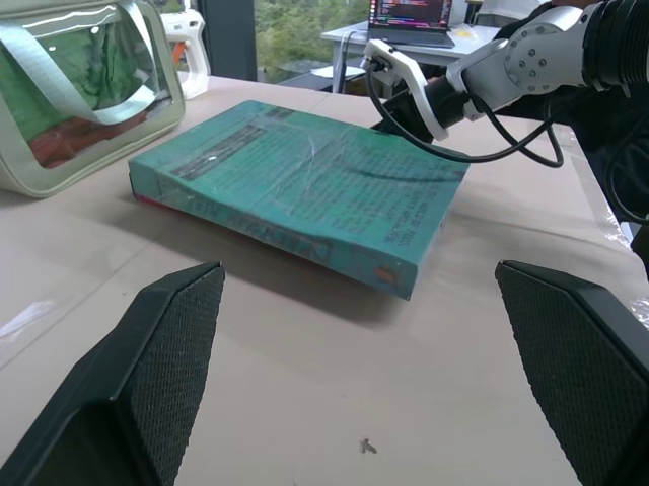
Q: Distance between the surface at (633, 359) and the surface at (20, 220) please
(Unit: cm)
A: 41.3 centimeters
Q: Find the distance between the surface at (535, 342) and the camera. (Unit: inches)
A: 3.3 inches, roughly.
